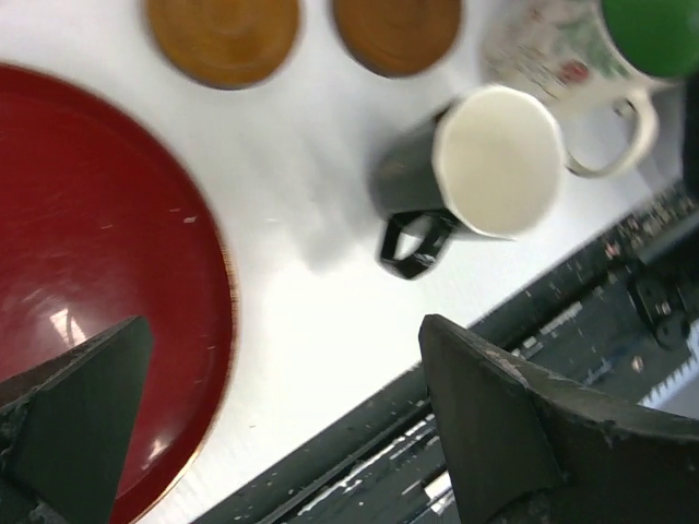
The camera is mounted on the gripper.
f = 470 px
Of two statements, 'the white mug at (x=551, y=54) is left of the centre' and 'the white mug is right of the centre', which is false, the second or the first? the first
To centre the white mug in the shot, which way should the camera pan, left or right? right
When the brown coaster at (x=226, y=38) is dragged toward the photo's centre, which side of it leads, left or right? right
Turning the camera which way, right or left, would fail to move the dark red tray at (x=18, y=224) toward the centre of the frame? right
